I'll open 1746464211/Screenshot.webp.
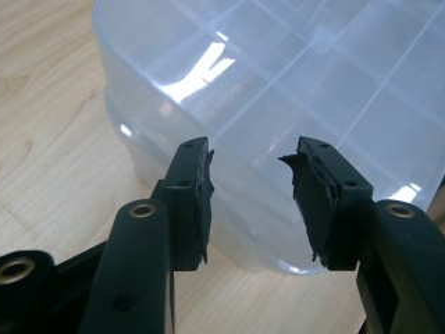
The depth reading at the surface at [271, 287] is 11.1 inches.
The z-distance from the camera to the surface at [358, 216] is 3.1 inches.
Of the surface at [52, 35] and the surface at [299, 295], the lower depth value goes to the surface at [299, 295].
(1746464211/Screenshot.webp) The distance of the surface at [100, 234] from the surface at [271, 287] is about 6.5 inches.
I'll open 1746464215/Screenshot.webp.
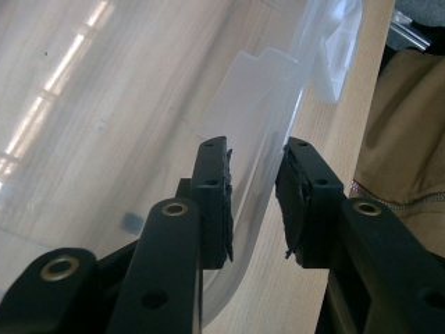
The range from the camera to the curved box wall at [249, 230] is 3.4 inches.
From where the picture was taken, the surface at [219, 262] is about 2.9 inches away.
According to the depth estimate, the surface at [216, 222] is 2.9 inches from the camera.
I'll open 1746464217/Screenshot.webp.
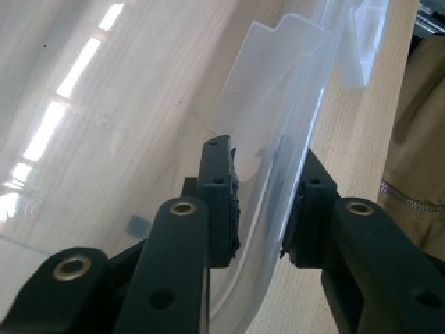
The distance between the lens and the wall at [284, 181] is 3.1 inches.
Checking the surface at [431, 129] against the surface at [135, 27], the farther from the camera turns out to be the surface at [431, 129].
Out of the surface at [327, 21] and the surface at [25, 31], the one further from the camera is the surface at [25, 31].
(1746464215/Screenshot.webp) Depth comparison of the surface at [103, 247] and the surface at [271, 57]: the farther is the surface at [103, 247].
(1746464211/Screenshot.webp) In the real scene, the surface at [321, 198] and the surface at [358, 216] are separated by 0.5 inches, point to point.
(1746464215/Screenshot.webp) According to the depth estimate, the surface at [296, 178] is 3.2 inches from the camera.
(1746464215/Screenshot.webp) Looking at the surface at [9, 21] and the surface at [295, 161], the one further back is the surface at [9, 21].
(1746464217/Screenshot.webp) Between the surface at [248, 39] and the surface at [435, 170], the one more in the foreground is the surface at [248, 39].
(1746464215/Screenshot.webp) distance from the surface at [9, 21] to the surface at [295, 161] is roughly 7.5 inches
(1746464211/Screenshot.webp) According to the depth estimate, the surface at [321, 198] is 3.5 inches from the camera.
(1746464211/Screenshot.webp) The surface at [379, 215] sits 2.8 inches from the camera.
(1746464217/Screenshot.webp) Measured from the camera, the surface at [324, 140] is 7.5 inches away.
